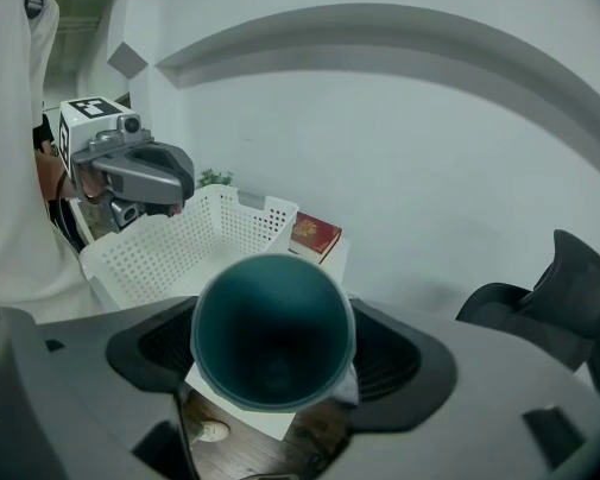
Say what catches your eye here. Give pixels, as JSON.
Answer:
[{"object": "cup", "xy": [271, 333]}]

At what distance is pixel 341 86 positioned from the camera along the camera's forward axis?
47.9 cm

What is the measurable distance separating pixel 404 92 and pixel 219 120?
2.730ft

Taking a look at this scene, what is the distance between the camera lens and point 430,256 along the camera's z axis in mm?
676

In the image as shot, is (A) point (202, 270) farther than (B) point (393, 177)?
No

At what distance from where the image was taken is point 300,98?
0.550 metres

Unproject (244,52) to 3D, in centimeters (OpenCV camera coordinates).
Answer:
(-22.0, -80.2, 49.5)

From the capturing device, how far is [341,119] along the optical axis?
546 mm

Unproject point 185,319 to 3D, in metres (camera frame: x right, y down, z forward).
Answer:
(-0.049, 0.037, 0.068)

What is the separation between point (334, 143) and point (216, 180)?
19.10 inches

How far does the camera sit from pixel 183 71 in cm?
62.3

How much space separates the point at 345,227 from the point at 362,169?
0.257 metres

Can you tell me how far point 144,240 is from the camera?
282 millimetres

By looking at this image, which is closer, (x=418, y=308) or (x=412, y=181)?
(x=412, y=181)

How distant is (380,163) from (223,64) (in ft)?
2.767

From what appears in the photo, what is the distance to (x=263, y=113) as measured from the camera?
24.91 inches

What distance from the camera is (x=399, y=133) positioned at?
50.2cm

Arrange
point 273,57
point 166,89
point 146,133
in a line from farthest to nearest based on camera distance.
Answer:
1. point 166,89
2. point 273,57
3. point 146,133
